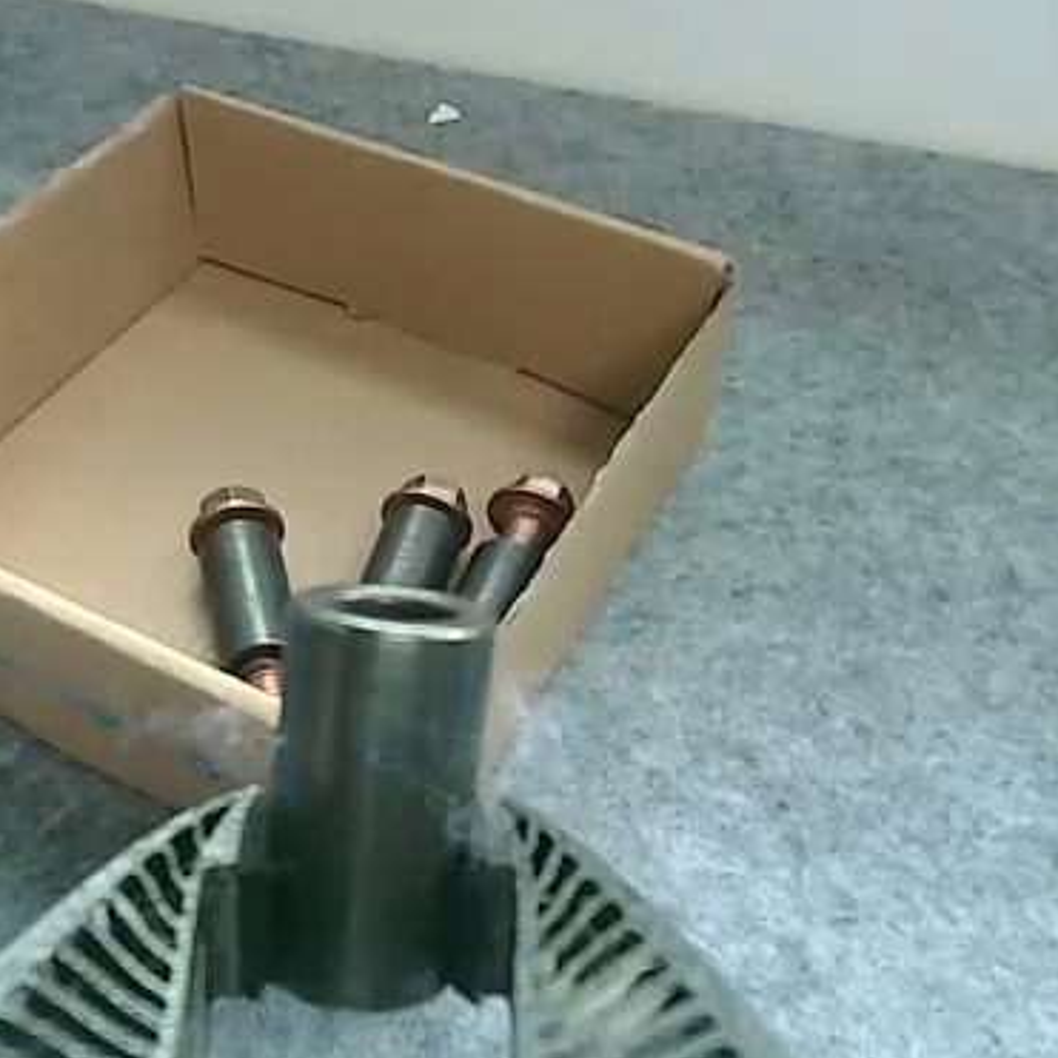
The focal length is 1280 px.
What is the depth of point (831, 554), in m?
0.293
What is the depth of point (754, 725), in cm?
26.2
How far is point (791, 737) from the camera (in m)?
0.260
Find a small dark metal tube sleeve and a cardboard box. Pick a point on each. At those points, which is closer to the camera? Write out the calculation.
Small dark metal tube sleeve: pixel (375, 794), depth: about 10.7 cm
Cardboard box: pixel (246, 295), depth: about 35.2 cm
Comparison: 10.7 < 35.2
Closer: small dark metal tube sleeve
